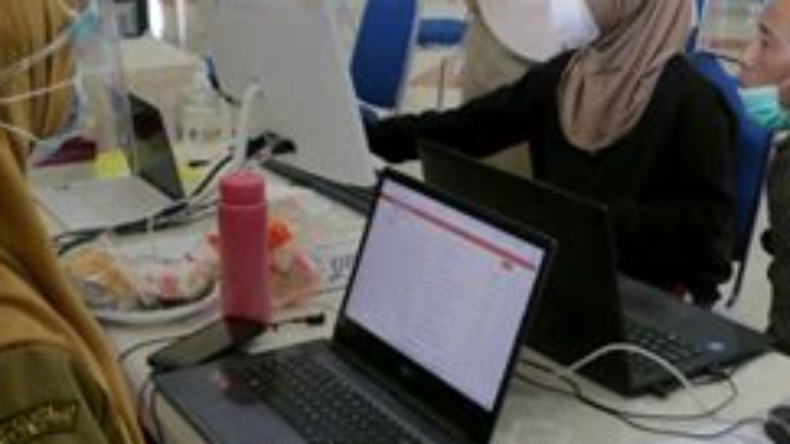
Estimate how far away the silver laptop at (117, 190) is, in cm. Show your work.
Edges: (36, 187), (183, 187)
Actual size: about 26.1 cm
Size in pixels = 183 - 36 = 147 px
Focal length: about 1270 px
Distance = focal length * actual size / size in pixels = 1270 * 26.1 / 147 = 225.5 cm
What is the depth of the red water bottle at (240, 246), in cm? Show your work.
Edges: (241, 168), (246, 322)
Actual size: about 20.3 cm
Size in pixels = sqrt((246 - 241)^2 + (322 - 168)^2) = 154 px
Distance = focal length * actual size / size in pixels = 1270 * 20.3 / 154 = 167.4 cm
